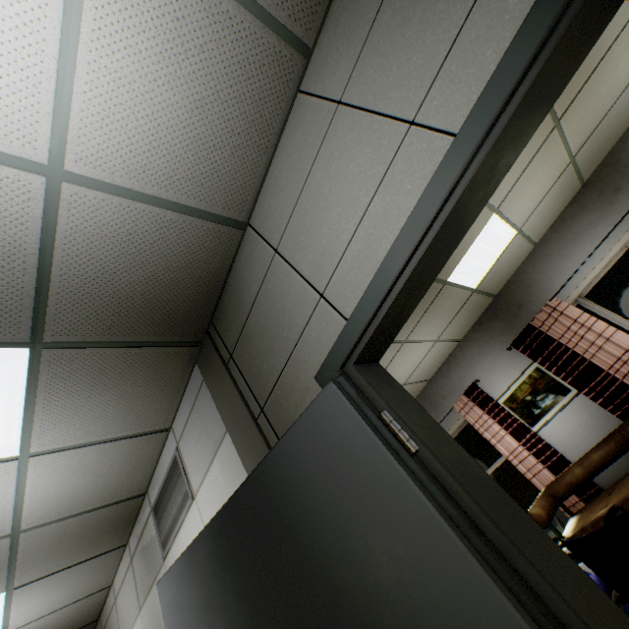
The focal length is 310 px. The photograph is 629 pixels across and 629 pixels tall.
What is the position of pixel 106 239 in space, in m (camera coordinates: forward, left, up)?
(1.68, 1.11, 0.40)

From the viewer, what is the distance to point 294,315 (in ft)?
5.60

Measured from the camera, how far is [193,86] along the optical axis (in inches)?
59.1

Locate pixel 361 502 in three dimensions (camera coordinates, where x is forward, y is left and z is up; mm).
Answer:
(1130, -168, -676)

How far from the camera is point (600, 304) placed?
15.3 feet

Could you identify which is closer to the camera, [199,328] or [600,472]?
[199,328]

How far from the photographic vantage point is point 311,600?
1.14 m

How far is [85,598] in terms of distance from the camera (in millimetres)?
3873

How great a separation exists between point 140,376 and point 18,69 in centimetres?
182

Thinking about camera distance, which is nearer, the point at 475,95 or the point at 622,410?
the point at 475,95

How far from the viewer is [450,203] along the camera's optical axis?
3.65 ft

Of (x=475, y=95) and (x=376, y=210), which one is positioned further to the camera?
(x=376, y=210)

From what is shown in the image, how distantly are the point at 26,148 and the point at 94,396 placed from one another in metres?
1.60

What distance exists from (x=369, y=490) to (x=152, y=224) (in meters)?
1.71

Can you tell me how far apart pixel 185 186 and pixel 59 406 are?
1.71 metres

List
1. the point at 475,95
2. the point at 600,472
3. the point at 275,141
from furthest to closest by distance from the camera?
the point at 600,472
the point at 275,141
the point at 475,95

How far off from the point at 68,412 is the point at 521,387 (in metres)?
5.95

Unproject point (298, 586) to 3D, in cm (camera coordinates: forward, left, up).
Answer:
(118, 6, -102)

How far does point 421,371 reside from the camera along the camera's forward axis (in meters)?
5.72

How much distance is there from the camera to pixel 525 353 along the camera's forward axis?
506 cm

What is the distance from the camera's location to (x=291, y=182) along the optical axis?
5.87 feet

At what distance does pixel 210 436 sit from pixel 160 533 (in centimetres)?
145

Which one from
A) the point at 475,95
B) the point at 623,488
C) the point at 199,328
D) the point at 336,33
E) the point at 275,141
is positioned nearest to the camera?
the point at 475,95
